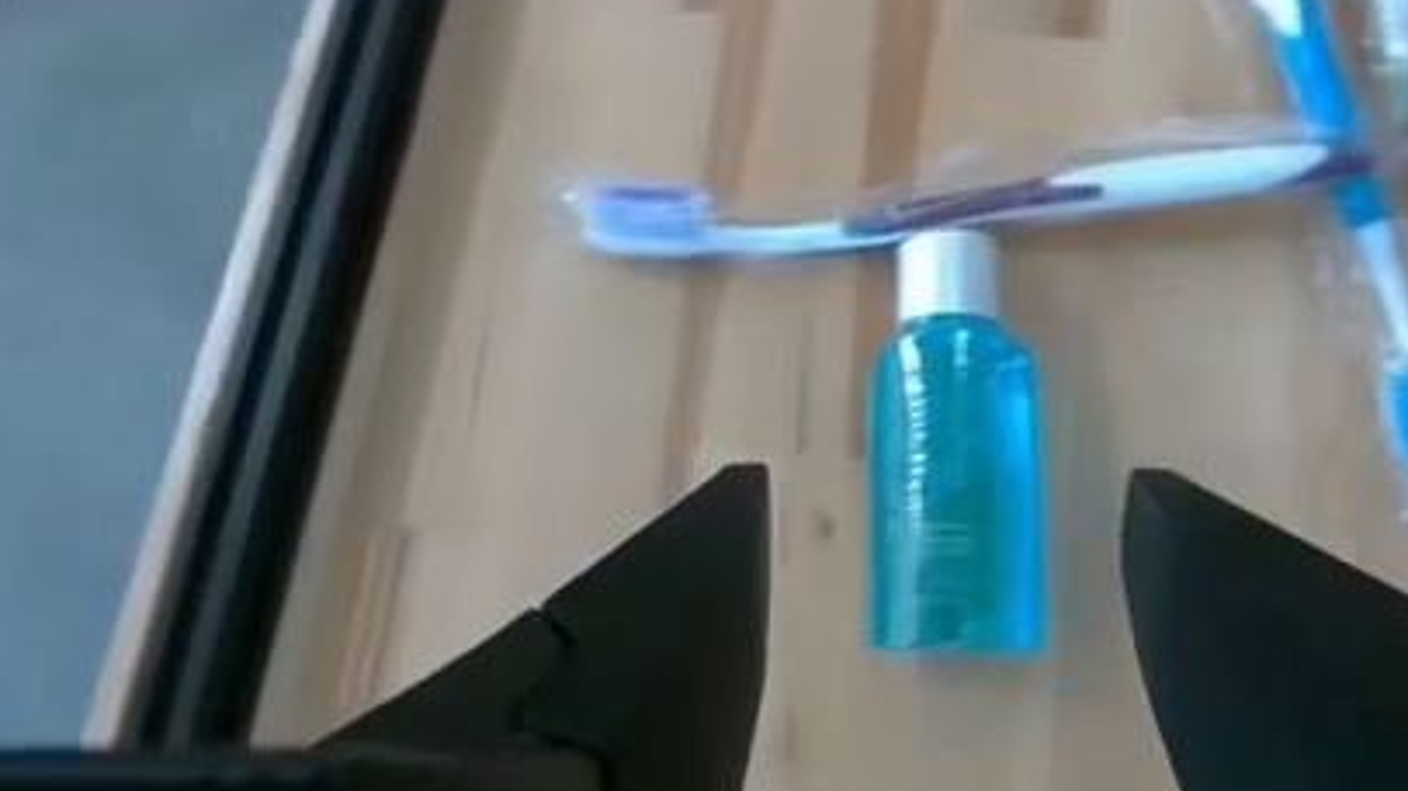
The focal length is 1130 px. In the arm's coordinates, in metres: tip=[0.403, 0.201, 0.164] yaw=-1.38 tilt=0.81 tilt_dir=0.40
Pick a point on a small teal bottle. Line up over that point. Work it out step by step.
Small teal bottle: pixel (962, 594)
Going straight down, the gripper lands at: (1058, 713)
Error right in the image ~ -0.015 m
Error up in the image ~ 0.021 m
Image right, in the arm's axes = (cos(yaw), sin(yaw)) = (cos(-1.38), sin(-1.38)) = (0.190, -0.982)
Image up, in the arm's axes = (-sin(yaw), cos(yaw)) = (0.982, 0.190)
Move = error right * image right + error up * image up = -0.015 * (0.190, -0.982) + 0.021 * (0.982, 0.190) = (0.018, 0.019) m
New position = tip + move = (0.403, 0.201) + (0.018, 0.019) = (0.421, 0.220) m
Length of the move = sqrt(0.018**2 + 0.019**2) = 0.026 m
Lined up to begin with (within 0.02 m)? 0.026 >= 0.02, so no
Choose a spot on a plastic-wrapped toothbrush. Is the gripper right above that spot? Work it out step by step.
Plastic-wrapped toothbrush: pixel (643, 220)
Going straight down, the gripper lands at: (1058, 713)
Error right in the image ~ -0.089 m
Error up in the image ~ 0.114 m
Image right, in the arm's axes = (cos(yaw), sin(yaw)) = (cos(-1.38), sin(-1.38)) = (0.190, -0.982)
Image up, in the arm's axes = (-sin(yaw), cos(yaw)) = (0.982, 0.190)
Move = error right * image right + error up * image up = -0.089 * (0.190, -0.982) + 0.114 * (0.982, 0.190) = (0.095, 0.109) m
New position = tip + move = (0.403, 0.201) + (0.095, 0.109) = (0.498, 0.310) m
Length of the move = sqrt(0.095**2 + 0.109**2) = 0.145 m
Lined up (within 0.02 m)? 0.145 >= 0.02, so no
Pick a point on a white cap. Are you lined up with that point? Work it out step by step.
White cap: pixel (945, 258)
Going straight down, the gripper lands at: (1058, 713)
Error right in the image ~ -0.016 m
Error up in the image ~ 0.095 m
Image right, in the arm's axes = (cos(yaw), sin(yaw)) = (cos(-1.38), sin(-1.38)) = (0.190, -0.982)
Image up, in the arm's axes = (-sin(yaw), cos(yaw)) = (0.982, 0.190)
Move = error right * image right + error up * image up = -0.016 * (0.190, -0.982) + 0.095 * (0.982, 0.190) = (0.090, 0.034) m
New position = tip + move = (0.403, 0.201) + (0.090, 0.034) = (0.493, 0.235) m
Length of the move = sqrt(0.090**2 + 0.034**2) = 0.096 m
Lined up (within 0.02 m)? 0.096 >= 0.02, so no
